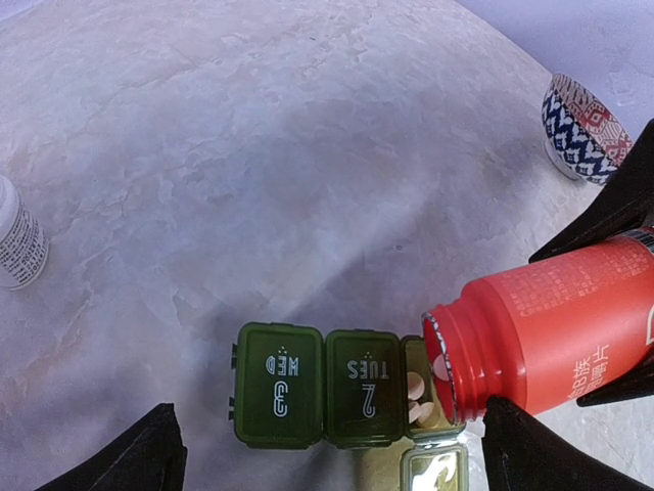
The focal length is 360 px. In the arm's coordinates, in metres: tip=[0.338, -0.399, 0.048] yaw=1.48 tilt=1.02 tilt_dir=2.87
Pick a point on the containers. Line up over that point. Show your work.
Containers: pixel (307, 387)
Where the gripper would land: (320, 426)
Error right in the image ≈ -0.004 m
Error up in the image ≈ 0.014 m
Image right, in the arm's axes = (cos(yaw), sin(yaw)) = (cos(1.48), sin(1.48)) = (0.091, 0.996)
Image up, in the arm's axes = (-sin(yaw), cos(yaw)) = (-0.996, 0.091)
Move = error right × image right + error up × image up = -0.004 × (0.091, 0.996) + 0.014 × (-0.996, 0.091) = (-0.014, -0.003) m
New position = tip + move = (0.338, -0.399) + (-0.014, -0.003) = (0.324, -0.402) m
Distance to move = √((-0.014)² + (-0.003)²) = 0.014 m
Already lined up (within 0.02 m)? 0.014 < 0.02, so yes
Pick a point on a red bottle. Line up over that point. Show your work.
Red bottle: pixel (556, 324)
Where the gripper would land: (320, 426)
Error right in the image ≈ 0.055 m
Error up in the image ≈ 0.020 m
Image right, in the arm's axes = (cos(yaw), sin(yaw)) = (cos(1.48), sin(1.48)) = (0.091, 0.996)
Image up, in the arm's axes = (-sin(yaw), cos(yaw)) = (-0.996, 0.091)
Move = error right × image right + error up × image up = 0.055 × (0.091, 0.996) + 0.020 × (-0.996, 0.091) = (-0.015, 0.057) m
New position = tip + move = (0.338, -0.399) + (-0.015, 0.057) = (0.323, -0.342) m
Distance to move = √((-0.015)² + 0.057²) = 0.059 m
Already lined up (within 0.02 m)? 0.059 ≥ 0.02, so no
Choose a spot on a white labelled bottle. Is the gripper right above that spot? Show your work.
White labelled bottle: pixel (18, 240)
Where the gripper would land: (320, 426)
Error right in the image ≈ -0.118 m
Error up in the image ≈ 0.051 m
Image right, in the arm's axes = (cos(yaw), sin(yaw)) = (cos(1.48), sin(1.48)) = (0.091, 0.996)
Image up, in the arm's axes = (-sin(yaw), cos(yaw)) = (-0.996, 0.091)
Move = error right × image right + error up × image up = -0.118 × (0.091, 0.996) + 0.051 × (-0.996, 0.091) = (-0.062, -0.113) m
New position = tip + move = (0.338, -0.399) + (-0.062, -0.113) = (0.276, -0.512) m
Distance to move = √((-0.062)² + (-0.113)²) = 0.129 m
Lined up (within 0.02 m)? 0.129 ≥ 0.02, so no
